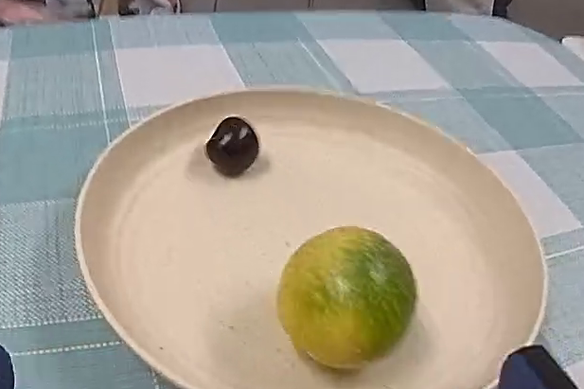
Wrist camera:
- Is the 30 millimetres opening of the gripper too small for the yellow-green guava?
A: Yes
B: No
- A
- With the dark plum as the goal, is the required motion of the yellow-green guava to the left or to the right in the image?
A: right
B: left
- B
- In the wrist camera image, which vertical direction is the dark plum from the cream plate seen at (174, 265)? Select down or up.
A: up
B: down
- A
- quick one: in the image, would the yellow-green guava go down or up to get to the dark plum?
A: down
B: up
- B
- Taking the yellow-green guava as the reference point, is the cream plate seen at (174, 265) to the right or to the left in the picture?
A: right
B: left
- B
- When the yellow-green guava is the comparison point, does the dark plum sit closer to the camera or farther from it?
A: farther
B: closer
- A
